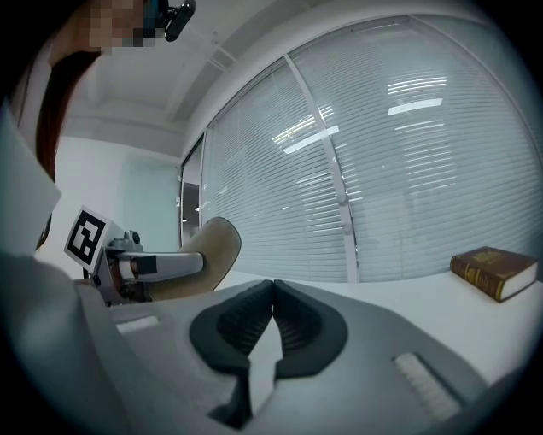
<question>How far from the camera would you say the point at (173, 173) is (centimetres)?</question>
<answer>154.3 cm</answer>
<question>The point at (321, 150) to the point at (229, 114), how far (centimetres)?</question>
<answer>99.6 cm</answer>
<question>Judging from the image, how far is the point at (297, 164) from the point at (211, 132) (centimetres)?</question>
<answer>115.1 cm</answer>
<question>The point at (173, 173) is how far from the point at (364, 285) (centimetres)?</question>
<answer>225.1 cm</answer>
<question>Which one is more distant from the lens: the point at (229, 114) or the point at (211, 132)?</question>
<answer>the point at (211, 132)</answer>
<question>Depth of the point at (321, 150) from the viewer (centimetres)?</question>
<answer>45.6 cm</answer>
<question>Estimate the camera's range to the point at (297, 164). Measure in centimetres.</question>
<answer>52.3 cm</answer>
